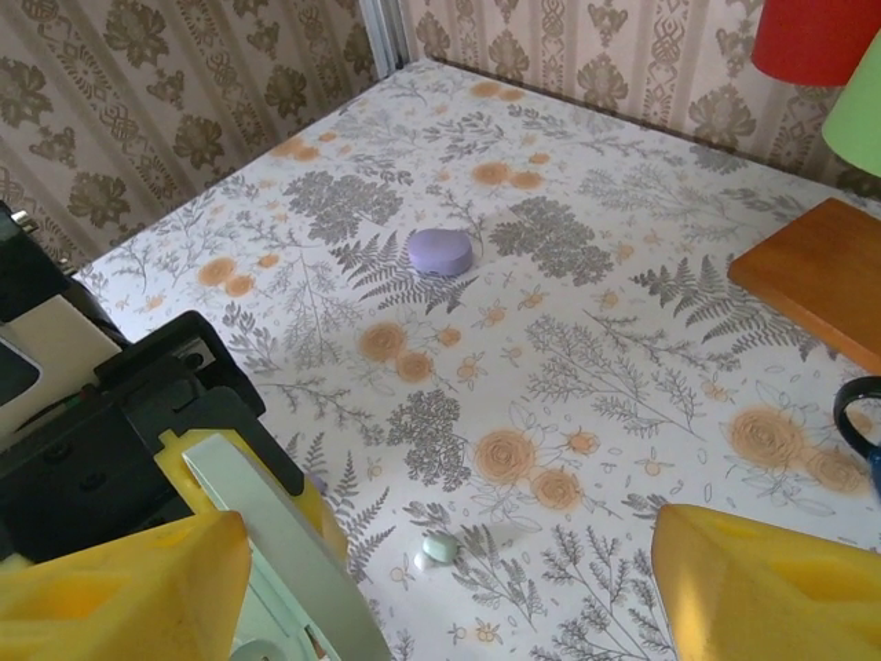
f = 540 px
Sighting down the gripper, is the closed purple case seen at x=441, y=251 within 34 millimeters of that line? Return a boolean.
false

From the jaws, how far left or right is the tiny mint earbud, in mm? Tell me briefly.
2 millimeters left, approximately.

To point directly at the tiny mint earbud, which way does the arm need to shift in the wrist camera view, upward or downward? Answer in a sentence.
Head down to aim at the tiny mint earbud.

find the forward offset of the tiny mint earbud from the fingertips along the gripper's axis
In mm, please. Answer in a sentence.
The tiny mint earbud is 174 millimeters ahead.

